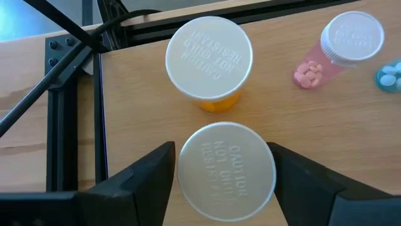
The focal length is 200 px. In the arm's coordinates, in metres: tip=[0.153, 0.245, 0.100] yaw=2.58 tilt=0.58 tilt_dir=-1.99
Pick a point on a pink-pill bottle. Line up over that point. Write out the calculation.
Pink-pill bottle: at (341, 46)
Spot straight below the gripper: (220, 150)
Error right in the image ≈ 0.061 m
Error up in the image ≈ 0.048 m
Image right, in the arm's axes = (cos(yaw), sin(yaw)) = (cos(2.58), sin(2.58)) = (-0.846, 0.533)
Image up, in the arm's axes = (-sin(yaw), cos(yaw)) = (-0.533, -0.846)
Move = error right * image right + error up * image up = 0.061 * (-0.846, 0.533) + 0.048 * (-0.533, -0.846) = (-0.077, -0.008) m
Goal = tip + move = (0.153, 0.245) + (-0.077, -0.008) = (0.076, 0.237) m
Distance to move = sqrt((-0.077)^2 + (-0.008)^2) = 0.077 m
Lined up already (within 0.02 m)? 0.077 >= 0.02, so no
